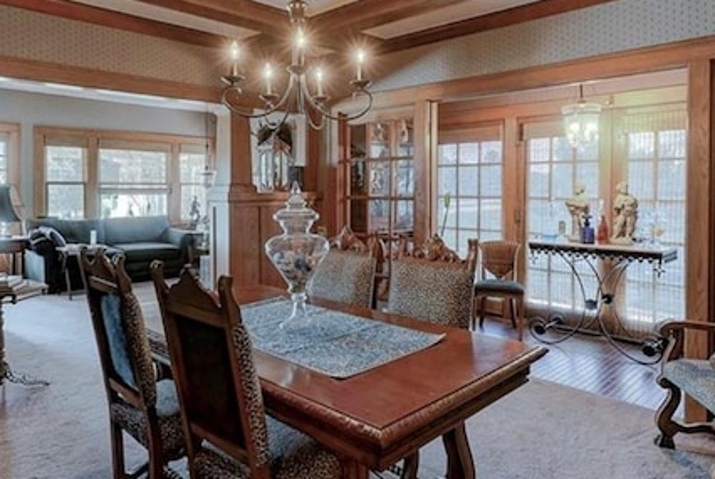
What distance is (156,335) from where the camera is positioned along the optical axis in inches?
88.6

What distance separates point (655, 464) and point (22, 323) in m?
5.20

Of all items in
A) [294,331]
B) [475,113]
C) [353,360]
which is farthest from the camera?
[475,113]

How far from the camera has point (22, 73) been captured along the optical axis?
326 centimetres

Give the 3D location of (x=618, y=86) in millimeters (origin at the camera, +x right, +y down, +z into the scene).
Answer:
(2250, -1337, 5110)

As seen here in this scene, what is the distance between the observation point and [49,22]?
335 cm

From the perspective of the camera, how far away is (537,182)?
5719 mm

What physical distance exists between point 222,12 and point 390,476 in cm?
268

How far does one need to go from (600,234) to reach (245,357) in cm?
420

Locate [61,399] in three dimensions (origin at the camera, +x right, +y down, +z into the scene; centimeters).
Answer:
(-184, 99, 337)

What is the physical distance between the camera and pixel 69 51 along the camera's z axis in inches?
136

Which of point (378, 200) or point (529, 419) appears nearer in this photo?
point (529, 419)

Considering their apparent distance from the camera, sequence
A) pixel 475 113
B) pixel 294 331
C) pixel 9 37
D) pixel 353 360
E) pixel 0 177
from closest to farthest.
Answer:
pixel 353 360 < pixel 294 331 < pixel 9 37 < pixel 475 113 < pixel 0 177

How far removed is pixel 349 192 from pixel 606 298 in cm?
236

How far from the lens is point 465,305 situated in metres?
2.55

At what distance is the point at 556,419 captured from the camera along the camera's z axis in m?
3.34

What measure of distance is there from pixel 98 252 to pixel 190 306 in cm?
71

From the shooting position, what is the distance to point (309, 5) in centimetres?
346

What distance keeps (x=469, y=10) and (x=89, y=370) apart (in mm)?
3596

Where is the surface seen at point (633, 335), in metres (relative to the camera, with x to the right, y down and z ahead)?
(2.38, 0.82, 5.22)

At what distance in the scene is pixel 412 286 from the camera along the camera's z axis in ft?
8.88

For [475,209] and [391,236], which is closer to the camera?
[391,236]

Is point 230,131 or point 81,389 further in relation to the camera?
point 230,131
